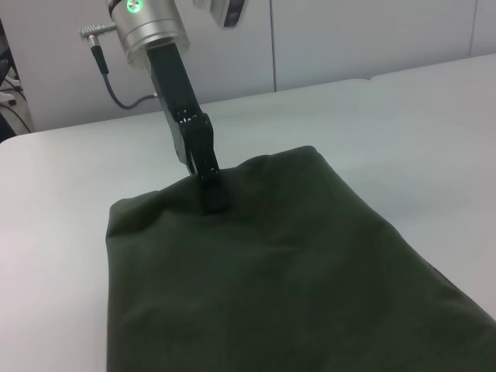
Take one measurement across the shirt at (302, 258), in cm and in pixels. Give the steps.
Actual size ≈ 25.2 cm
Opposite edges: (108, 258), (423, 258)
Apparent size = 423 - 108 = 315 px
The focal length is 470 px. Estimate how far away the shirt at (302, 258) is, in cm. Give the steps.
Depth = focal length · actual size / apparent size = 470 · 25.2 / 315 = 37.6 cm
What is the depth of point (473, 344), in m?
0.293
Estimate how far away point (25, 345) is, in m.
0.328
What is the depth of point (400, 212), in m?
0.433
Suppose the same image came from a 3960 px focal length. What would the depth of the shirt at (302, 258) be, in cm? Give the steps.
Depth = focal length · actual size / apparent size = 3960 · 25.2 / 315 = 316.8 cm
